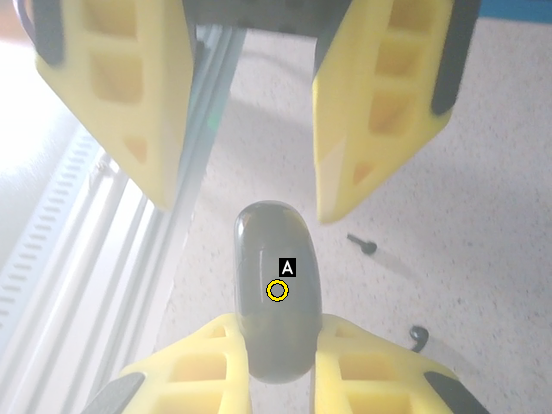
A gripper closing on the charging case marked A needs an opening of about 2.0 cm.
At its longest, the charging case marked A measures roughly 4.5 cm.
